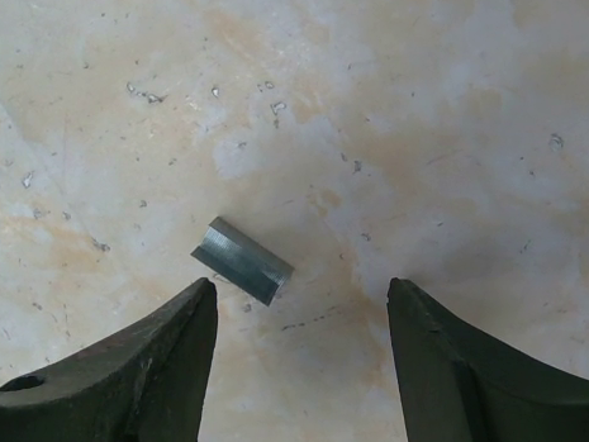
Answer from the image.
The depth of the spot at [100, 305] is 17.7 cm.
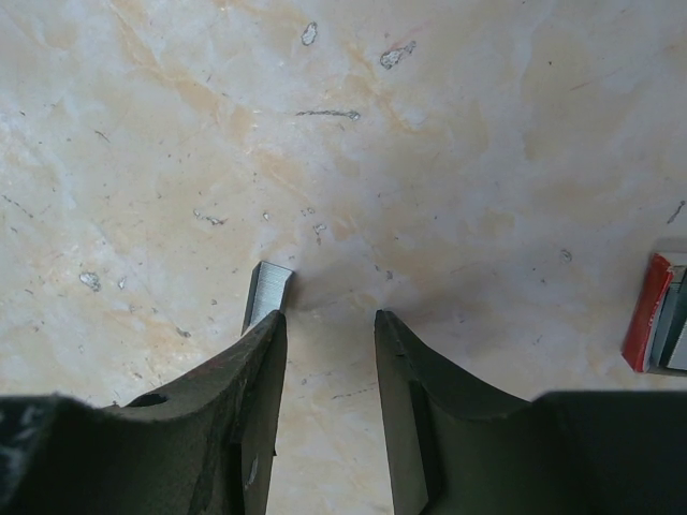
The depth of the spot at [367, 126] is 12.5 cm.
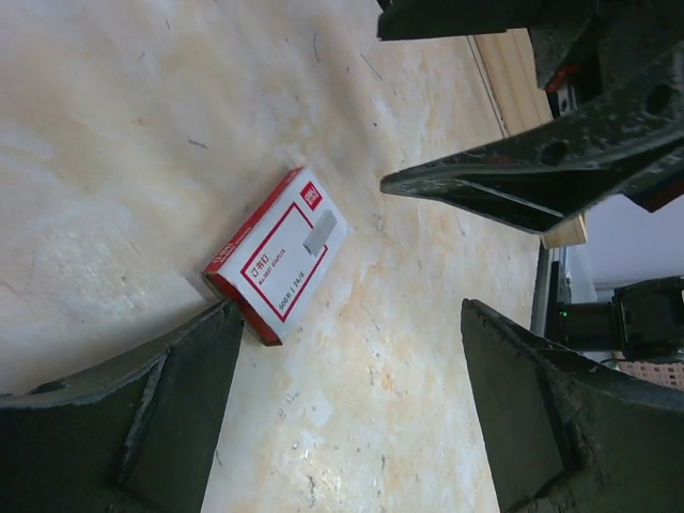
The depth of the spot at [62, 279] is 11.2 cm.
